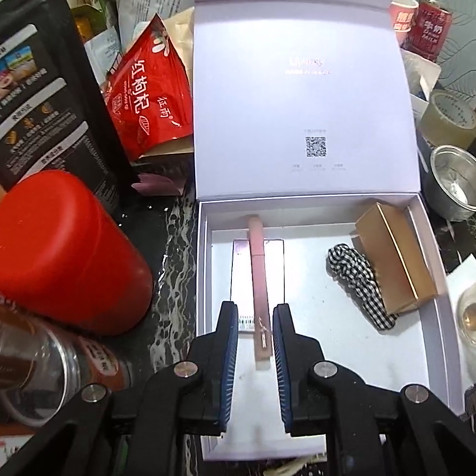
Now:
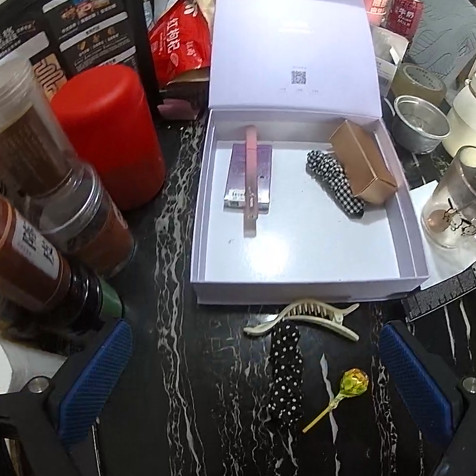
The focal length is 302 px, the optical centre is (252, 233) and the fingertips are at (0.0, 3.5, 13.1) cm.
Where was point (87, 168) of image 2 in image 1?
[51, 342]
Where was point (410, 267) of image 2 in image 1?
[444, 395]
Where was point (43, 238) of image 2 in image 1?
[30, 438]
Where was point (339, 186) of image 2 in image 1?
[369, 297]
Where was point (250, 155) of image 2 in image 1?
[257, 266]
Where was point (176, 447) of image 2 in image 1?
out of view
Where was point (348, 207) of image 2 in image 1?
[378, 321]
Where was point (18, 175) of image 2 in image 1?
out of view
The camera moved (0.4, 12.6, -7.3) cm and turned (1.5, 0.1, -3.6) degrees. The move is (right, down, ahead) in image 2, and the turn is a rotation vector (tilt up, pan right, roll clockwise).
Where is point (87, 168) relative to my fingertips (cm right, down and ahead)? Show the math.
Match in image 1: (51, 342)
Lens distortion: too large to triangulate
Depth by eye ≈ 23.0 cm
Right of the camera ≈ -14.4 cm
Down from the camera ≈ -5.6 cm
Offset = (right, down, depth) - fingertips = (-14.4, -5.6, 23.0) - (0.0, 3.5, 13.1) = (-14.4, -9.1, 9.9) cm
Between the fingers? no
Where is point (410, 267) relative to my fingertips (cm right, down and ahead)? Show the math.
Match in image 1: (444, 395)
Lens distortion: too large to triangulate
Depth by eye ≈ 28.1 cm
Right of the camera ≈ 16.5 cm
Down from the camera ≈ 3.6 cm
Offset = (right, down, depth) - fingertips = (16.5, 3.6, 28.1) - (0.0, 3.5, 13.1) = (16.5, 0.1, 15.0) cm
Between the fingers? no
